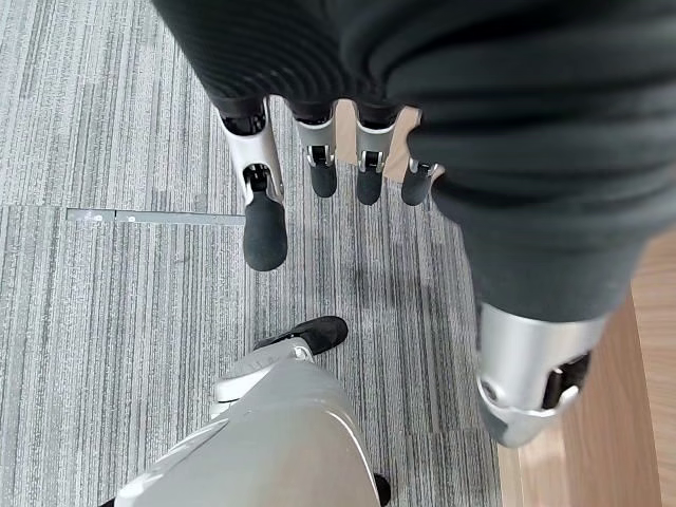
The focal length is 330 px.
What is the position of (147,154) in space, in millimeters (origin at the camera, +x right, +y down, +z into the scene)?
(-378, -224, 630)

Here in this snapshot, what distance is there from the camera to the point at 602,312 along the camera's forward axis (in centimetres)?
6.0

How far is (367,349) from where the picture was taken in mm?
649

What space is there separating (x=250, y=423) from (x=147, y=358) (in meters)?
0.56

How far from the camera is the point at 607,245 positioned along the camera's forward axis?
0.05m

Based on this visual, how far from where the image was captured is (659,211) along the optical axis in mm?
49

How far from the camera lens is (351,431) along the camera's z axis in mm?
162

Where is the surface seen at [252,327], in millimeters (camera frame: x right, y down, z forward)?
(-173, 104, 615)

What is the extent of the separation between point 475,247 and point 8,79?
0.93 meters

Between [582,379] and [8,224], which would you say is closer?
[582,379]

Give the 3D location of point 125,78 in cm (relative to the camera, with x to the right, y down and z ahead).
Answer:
(-43.1, -37.8, 64.5)

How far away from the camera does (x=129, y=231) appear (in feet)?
1.98

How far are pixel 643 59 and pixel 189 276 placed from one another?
0.66 meters

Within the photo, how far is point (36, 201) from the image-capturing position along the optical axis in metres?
0.59

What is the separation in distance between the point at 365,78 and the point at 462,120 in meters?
0.03

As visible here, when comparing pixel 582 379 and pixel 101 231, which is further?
pixel 101 231

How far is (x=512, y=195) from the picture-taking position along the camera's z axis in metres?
0.05

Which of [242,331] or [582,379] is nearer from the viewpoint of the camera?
[582,379]

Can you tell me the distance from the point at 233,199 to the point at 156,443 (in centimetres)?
45.1

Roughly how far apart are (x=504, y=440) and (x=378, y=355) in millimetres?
575

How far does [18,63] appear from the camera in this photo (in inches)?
24.34
